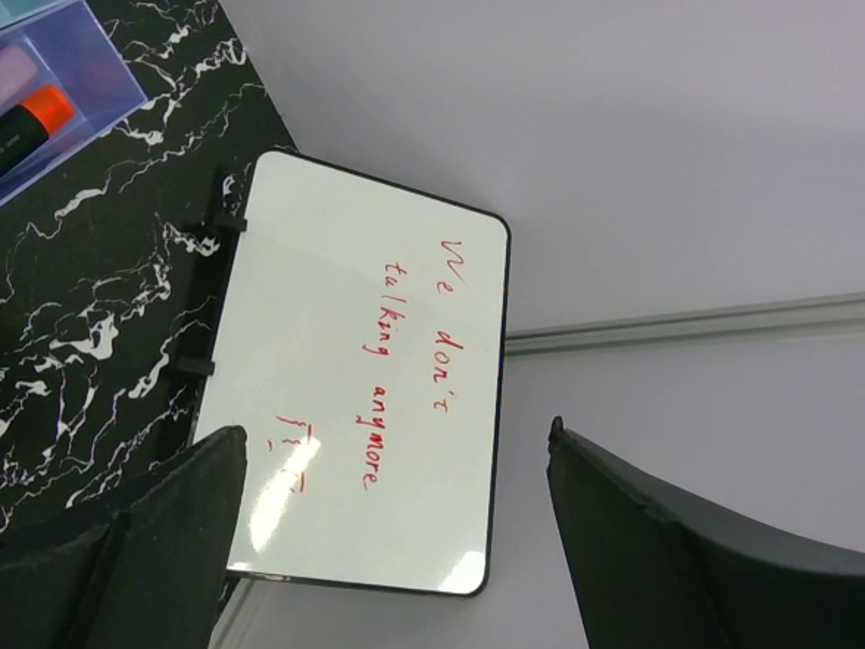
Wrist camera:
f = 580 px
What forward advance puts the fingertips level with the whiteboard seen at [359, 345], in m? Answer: 0.300 m.
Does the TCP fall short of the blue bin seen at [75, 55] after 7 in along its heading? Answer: Yes.
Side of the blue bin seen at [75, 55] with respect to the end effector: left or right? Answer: Left.
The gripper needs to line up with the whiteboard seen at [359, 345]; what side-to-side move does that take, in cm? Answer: Left: 3.7 cm.
